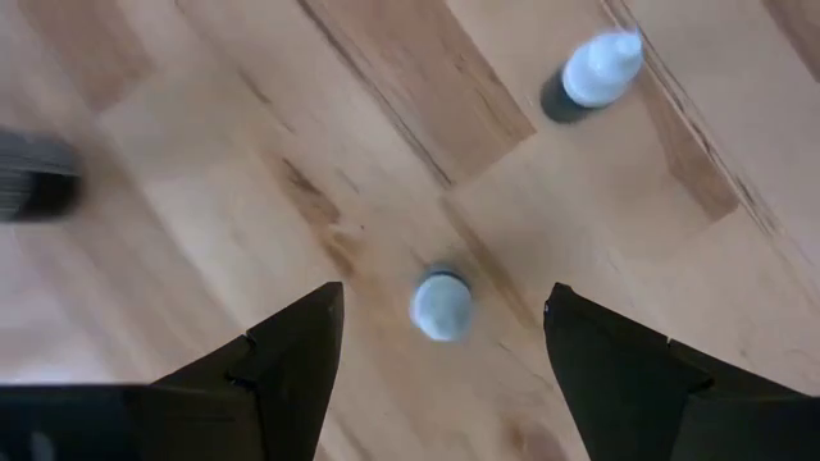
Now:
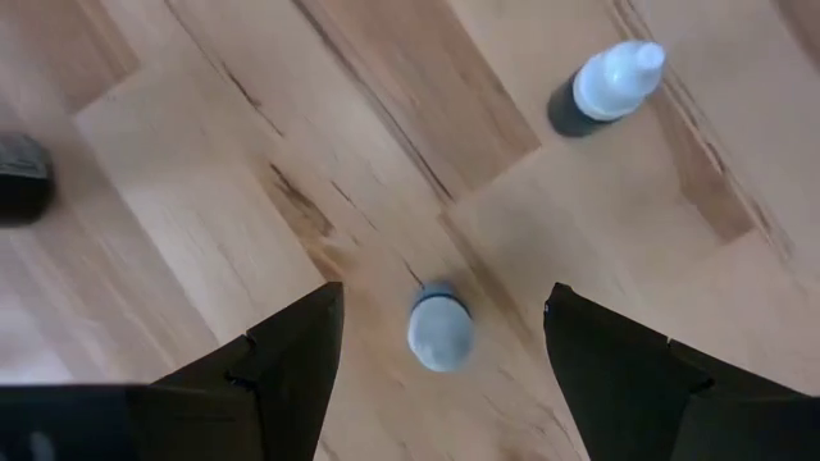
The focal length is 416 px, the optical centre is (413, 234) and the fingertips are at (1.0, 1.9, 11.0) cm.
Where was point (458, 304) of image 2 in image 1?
[458, 280]
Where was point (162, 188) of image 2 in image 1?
[179, 183]
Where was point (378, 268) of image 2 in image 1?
[384, 251]
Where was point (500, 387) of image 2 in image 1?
[499, 359]
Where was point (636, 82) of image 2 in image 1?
[618, 71]
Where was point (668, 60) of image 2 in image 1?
[648, 49]
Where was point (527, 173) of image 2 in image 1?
[523, 158]
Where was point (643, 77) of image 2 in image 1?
[625, 66]
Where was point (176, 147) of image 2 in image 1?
[192, 144]
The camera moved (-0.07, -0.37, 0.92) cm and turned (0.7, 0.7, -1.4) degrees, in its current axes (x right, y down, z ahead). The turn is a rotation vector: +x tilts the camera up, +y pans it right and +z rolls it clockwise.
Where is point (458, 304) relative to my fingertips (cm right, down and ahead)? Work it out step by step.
In image 1: (458, 280)
Lens distortion: small
With the camera's turn undone = (458, 280) rotated by (-0.7, -0.7, 1.4) degrees = (452, 286)
Shift in y = 286 - 304 = -18 px
Pixels from centre = 286 - 234 = 52 px
Depth = (focal length * move down - pixels from centre * move ahead) / shift = (416 * (-0.37) - 52 * 0.92) / (-18) = (-153.92 - 47.84) / (-18) = -201.76 / (-18) = 11.2 cm
Right of the camera = (x - centre x) * depth / focal length = (458 - 413) * 11.2 / 416 = 1.2 cm
Down from the camera = (y - centre y) * depth / focal length = (304 - 234) * 11.2 / 416 = 1.9 cm
Offset = (right, down, depth) - fingertips = (1.2, 1.9, 11.2) - (1.0, 1.9, 11.0) = (0.2, 0.0, 0.2) cm
Between the fingers? yes
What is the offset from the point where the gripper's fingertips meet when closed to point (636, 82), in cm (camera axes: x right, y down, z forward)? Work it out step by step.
In image 1: (618, 71)
Lens distortion: small
With the camera's turn undone = (618, 71) rotated by (-0.7, -0.7, 1.4) degrees = (615, 83)
Shift in x = 615 - 636 = -21 px
Pixels from centre = 615 - 413 = 202 px
Depth = (focal length * move right - pixels from centre * move ahead) / shift = (416 * (-0.07) - 202 * 0.92) / (-21) = (-29.12 - 185.84) / (-21) = -214.96 / (-21) = 10.2 cm
Right of the camera = (x - centre x) * depth / focal length = (636 - 413) * 10.2 / 416 = 5.5 cm
Down from the camera = (y - centre y) * depth / focal length = (82 - 234) * 10.2 / 416 = -3.7 cm
Offset = (right, down, depth) - fingertips = (5.5, -3.7, 10.2) - (1.0, 1.9, 11.0) = (4.5, -5.6, -0.8) cm
Between the fingers? no
